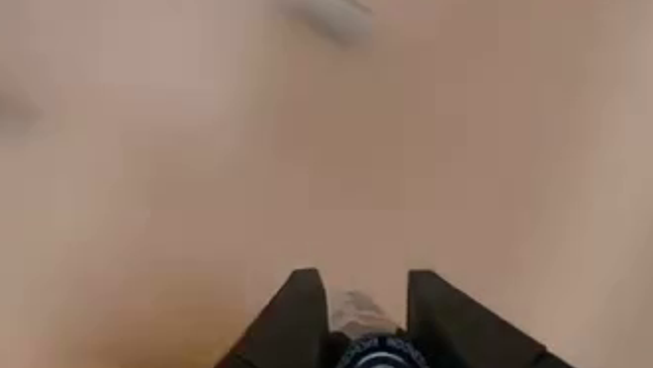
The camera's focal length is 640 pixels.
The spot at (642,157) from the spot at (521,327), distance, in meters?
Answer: Somewhere around 0.067 meters.
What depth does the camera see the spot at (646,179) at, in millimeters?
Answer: 206 millimeters from the camera.
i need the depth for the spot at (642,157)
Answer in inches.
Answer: 8.0 inches from the camera.
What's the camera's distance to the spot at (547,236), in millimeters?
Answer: Estimated at 206 millimeters.
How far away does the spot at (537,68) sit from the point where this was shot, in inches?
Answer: Depth: 7.7 inches.
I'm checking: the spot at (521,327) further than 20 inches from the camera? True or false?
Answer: False
